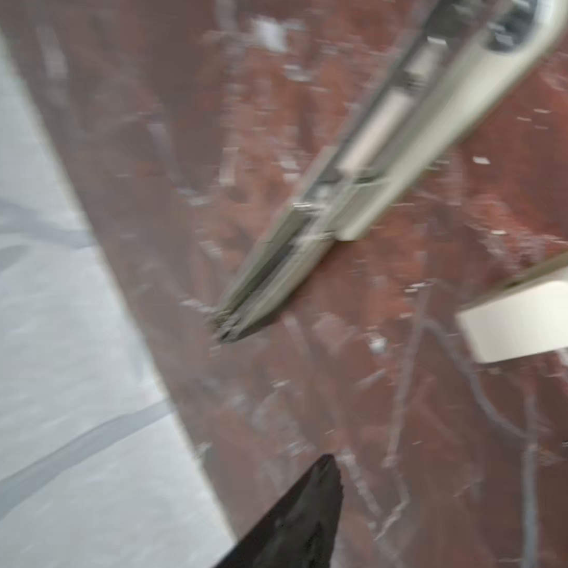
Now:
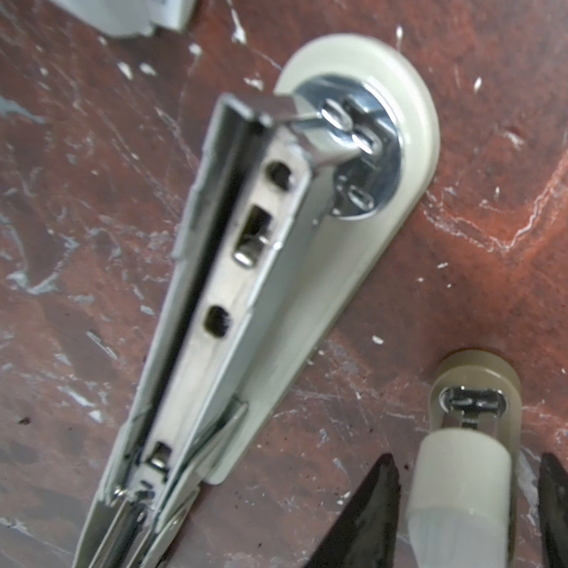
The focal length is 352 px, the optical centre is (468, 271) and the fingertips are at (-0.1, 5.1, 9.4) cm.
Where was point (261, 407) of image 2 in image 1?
[397, 181]
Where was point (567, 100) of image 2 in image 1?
out of view
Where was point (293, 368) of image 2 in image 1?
[424, 159]
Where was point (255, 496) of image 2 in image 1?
[359, 268]
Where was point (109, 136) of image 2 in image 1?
out of view
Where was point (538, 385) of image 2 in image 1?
out of view
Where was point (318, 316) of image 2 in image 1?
[454, 122]
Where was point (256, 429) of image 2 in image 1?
[383, 205]
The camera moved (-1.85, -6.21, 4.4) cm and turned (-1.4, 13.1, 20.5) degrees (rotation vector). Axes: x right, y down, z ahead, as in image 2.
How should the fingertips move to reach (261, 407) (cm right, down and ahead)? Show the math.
In image 1: (397, 181)
Lens distortion: small, but non-square pixels can throw off triangulation
Depth by eye ~ 11.3 cm
Right of the camera ~ -6.7 cm
Down from the camera ~ 4.1 cm
Offset = (right, down, depth) - fingertips = (-6.7, 4.1, 11.3) - (-0.1, 5.1, 9.4) = (-6.6, -1.0, 1.9) cm
Is that point where the fingertips would close? no
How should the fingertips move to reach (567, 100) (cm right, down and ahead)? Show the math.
In image 1: out of view, so can't triangulate
Depth by eye ~ 7.6 cm
Right of the camera ~ 2.1 cm
Down from the camera ~ -3.5 cm
Offset = (right, down, depth) - fingertips = (2.1, -3.5, 7.6) - (-0.1, 5.1, 9.4) = (2.2, -8.6, -1.8) cm
Is that point where the fingertips would close? no
